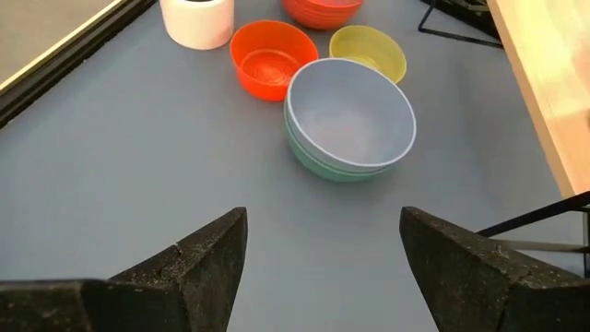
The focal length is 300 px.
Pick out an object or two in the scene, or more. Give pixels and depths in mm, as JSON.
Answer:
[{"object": "light blue bowl", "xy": [350, 120], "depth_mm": 405}]

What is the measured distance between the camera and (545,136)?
0.983 feet

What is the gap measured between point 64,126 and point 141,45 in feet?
0.506

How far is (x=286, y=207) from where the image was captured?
36.4 cm

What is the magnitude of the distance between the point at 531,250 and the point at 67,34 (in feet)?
2.294

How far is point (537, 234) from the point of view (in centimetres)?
43.2

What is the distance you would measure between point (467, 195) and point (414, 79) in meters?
0.214

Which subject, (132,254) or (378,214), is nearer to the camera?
(132,254)

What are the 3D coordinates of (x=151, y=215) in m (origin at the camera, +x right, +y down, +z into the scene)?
(-0.160, 0.051, 0.326)

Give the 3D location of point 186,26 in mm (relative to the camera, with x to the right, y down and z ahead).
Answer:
(-151, -194, 403)

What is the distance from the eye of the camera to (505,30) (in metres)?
0.362

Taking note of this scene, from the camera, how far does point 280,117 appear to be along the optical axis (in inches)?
16.49

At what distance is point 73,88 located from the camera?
371 millimetres

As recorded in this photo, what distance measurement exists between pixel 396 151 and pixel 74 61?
42.0 cm

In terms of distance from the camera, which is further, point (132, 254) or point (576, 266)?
point (576, 266)

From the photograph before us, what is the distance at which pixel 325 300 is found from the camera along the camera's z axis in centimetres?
32.8

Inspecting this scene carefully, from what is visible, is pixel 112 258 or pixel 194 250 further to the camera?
pixel 112 258

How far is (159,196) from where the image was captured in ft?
1.104
